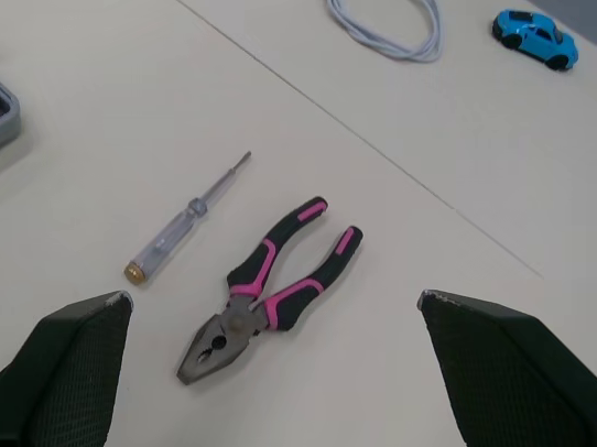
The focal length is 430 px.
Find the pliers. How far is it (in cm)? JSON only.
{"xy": [220, 339], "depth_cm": 24.2}
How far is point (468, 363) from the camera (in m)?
0.08
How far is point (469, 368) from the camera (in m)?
0.08
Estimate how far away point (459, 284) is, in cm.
30.8
